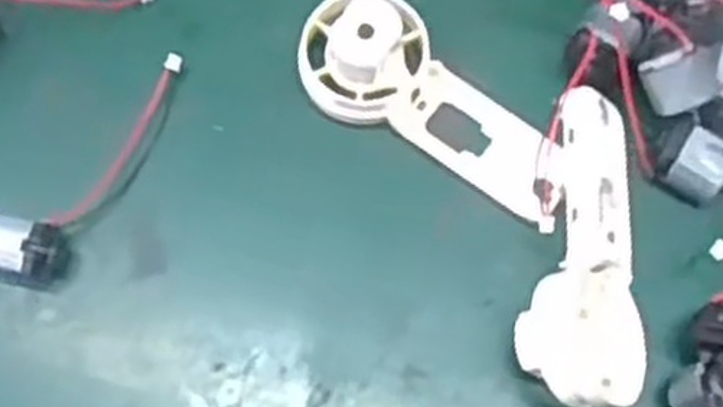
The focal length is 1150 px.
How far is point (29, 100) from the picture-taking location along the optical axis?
36.2cm

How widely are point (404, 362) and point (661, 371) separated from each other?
0.249 feet

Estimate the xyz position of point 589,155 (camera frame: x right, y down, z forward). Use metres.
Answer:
(0.067, -0.014, 0.338)

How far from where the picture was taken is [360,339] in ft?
1.123

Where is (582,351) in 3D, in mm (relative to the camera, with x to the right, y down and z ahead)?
(61, 41, 319)

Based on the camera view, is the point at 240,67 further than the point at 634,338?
Yes

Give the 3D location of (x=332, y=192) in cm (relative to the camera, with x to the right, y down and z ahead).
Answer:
(-0.9, -0.3, 35.5)

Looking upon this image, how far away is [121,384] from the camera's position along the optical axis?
1.113 feet

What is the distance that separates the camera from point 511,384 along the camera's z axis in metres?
0.339

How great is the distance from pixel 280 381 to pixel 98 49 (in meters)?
0.121

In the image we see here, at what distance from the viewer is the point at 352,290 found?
1.137 feet

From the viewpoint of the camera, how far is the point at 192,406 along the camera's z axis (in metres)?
0.336

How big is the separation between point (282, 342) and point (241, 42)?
0.099 meters

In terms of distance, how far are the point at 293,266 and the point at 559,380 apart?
87 mm

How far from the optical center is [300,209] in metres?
0.354

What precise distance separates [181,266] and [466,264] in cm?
8.7

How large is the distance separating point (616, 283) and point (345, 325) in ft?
0.263

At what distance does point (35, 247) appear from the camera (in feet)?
1.093

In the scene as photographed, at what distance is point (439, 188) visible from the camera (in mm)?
356
